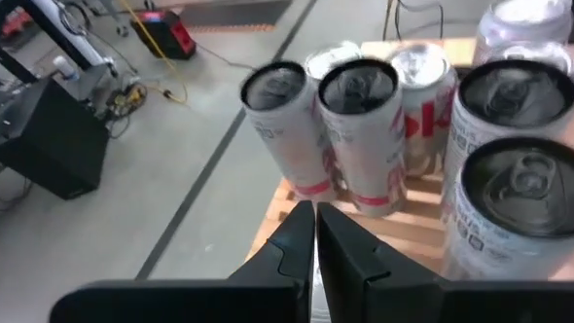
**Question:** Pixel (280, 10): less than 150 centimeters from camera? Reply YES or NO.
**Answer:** NO

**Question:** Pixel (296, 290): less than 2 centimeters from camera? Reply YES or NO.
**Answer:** NO

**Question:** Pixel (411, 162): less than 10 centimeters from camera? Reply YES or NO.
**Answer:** NO

